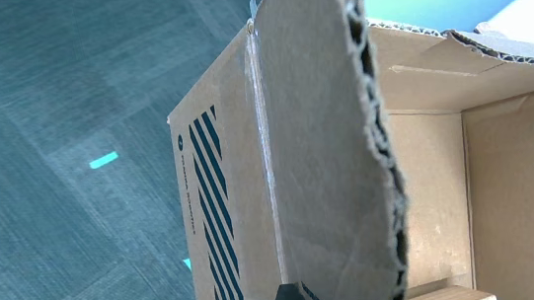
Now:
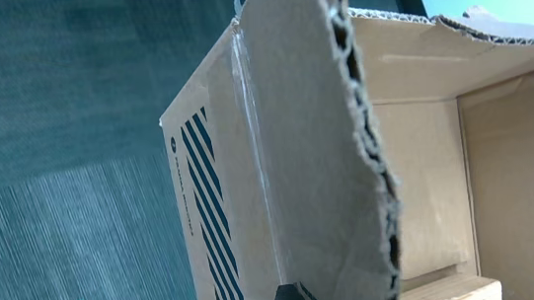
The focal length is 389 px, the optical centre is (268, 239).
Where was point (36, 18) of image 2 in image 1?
out of view
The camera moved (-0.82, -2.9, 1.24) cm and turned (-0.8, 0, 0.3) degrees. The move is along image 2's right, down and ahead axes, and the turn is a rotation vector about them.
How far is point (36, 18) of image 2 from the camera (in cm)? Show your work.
In image 1: out of view, so can't triangulate
Depth by eye: about 26.4 cm
